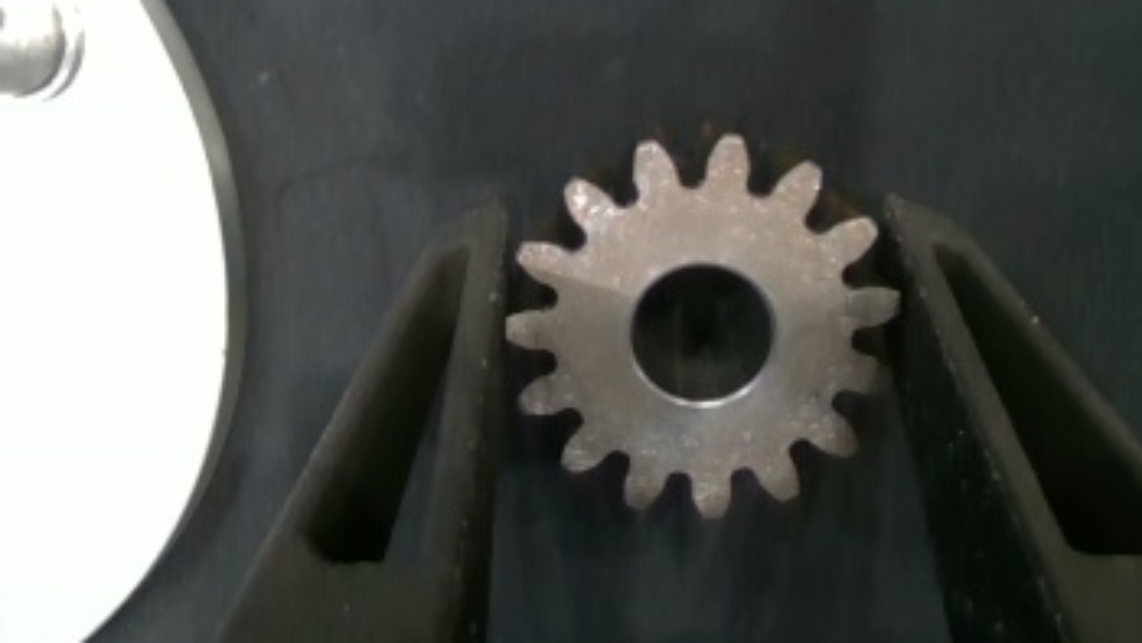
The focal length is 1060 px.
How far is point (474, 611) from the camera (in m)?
0.083
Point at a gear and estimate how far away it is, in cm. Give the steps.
Position in the image: (696, 230)
Opposite edges: (674, 474), (732, 139)
Span in the image = sqrt((732 - 674)^2 + (474 - 139)^2) = 340 px
Real span: about 3.8 cm
Depth = focal length * real span / span in the image = 1060 * 3.8 / 340 = 11.8 cm
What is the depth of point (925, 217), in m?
0.118
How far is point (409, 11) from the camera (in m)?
0.129
